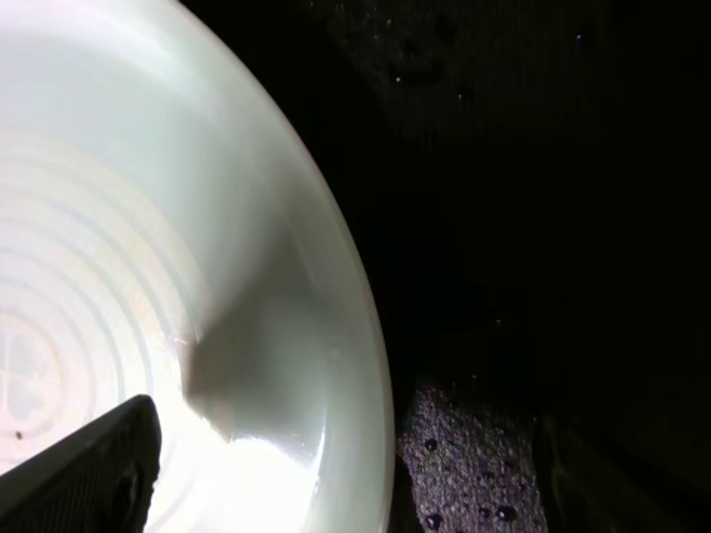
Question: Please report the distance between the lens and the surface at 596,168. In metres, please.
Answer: roughly 0.087 m

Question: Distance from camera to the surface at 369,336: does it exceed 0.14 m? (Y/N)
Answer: N

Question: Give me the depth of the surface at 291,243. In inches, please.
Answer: roughly 3.6 in

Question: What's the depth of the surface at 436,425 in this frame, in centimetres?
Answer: roughly 9.9 cm

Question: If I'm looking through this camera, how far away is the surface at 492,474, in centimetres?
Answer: roughly 9.9 cm

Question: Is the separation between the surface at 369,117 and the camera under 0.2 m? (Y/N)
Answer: Y

